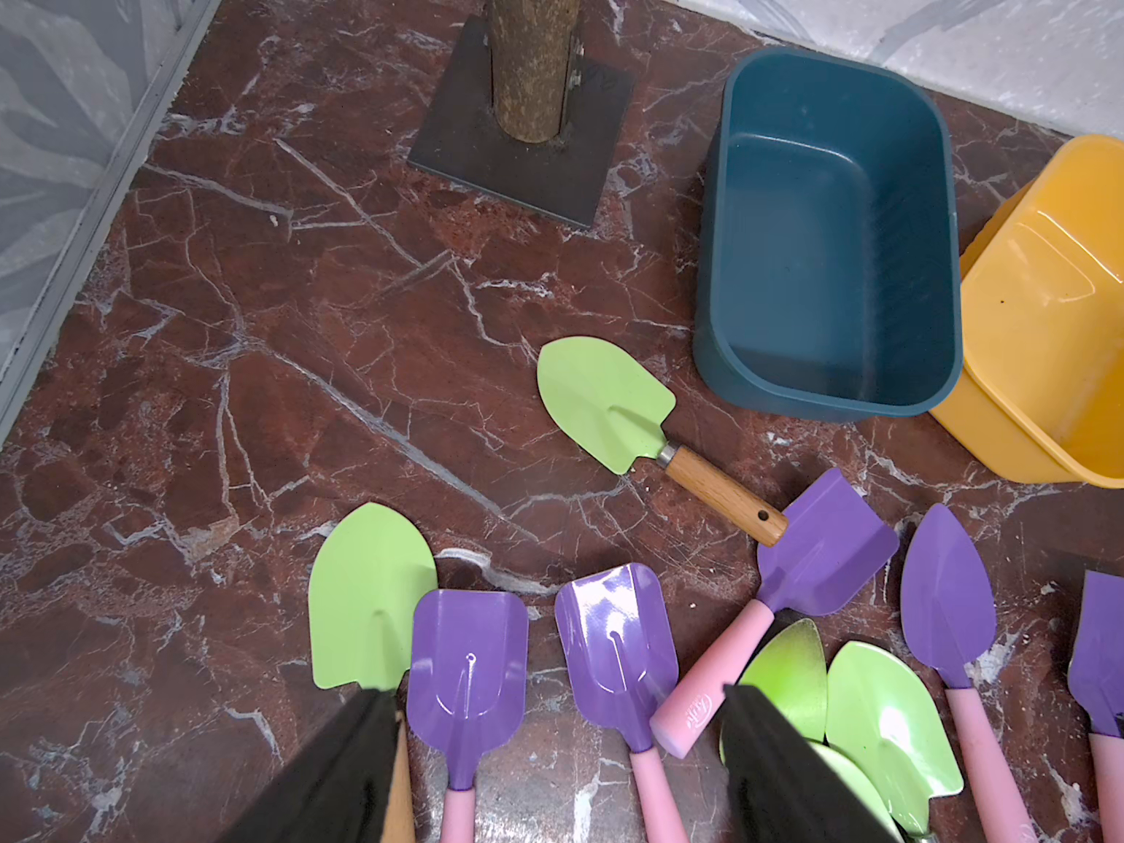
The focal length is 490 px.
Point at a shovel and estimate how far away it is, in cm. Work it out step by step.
Pixel: (467, 627)
Opposite edges: (415, 731), (513, 735)
Span in the image = sqrt((513 - 415)^2 + (735 - 731)^2) = 98 px
Physical span: about 5.7 cm
Depth = focal length * physical span / span in the image = 490 * 5.7 / 98 = 28.5 cm
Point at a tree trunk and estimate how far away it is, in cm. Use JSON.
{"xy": [545, 38], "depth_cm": 30.1}
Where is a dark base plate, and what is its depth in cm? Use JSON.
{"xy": [551, 177], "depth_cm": 37.6}
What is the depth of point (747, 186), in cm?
39.5
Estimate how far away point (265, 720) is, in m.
0.282
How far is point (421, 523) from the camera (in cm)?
31.5
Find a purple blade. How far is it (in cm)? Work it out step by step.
Pixel: (613, 624)
Opposite edges: (569, 673), (674, 649)
Span in the image = sqrt((674 - 569)^2 + (673 - 649)^2) = 108 px
Physical span: about 6.5 cm
Depth = focal length * physical span / span in the image = 490 * 6.5 / 108 = 29.5 cm
